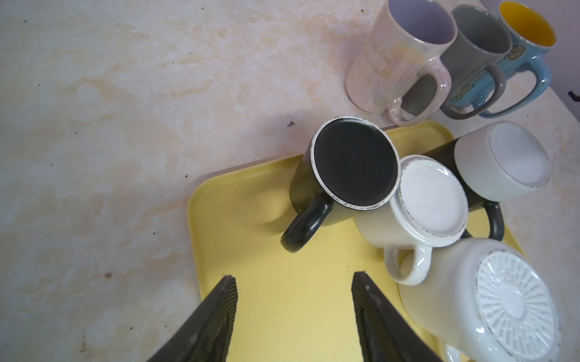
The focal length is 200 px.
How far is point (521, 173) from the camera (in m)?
0.186
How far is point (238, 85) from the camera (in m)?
0.292
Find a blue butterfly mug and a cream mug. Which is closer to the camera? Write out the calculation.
Blue butterfly mug: at (530, 29), depth ~ 28.3 cm
Cream mug: at (391, 71), depth ~ 24.4 cm
Depths: 24.4 < 28.3
Closer to the camera: cream mug
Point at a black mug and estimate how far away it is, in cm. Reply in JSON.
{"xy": [347, 175], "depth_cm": 16.2}
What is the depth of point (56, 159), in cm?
21.8
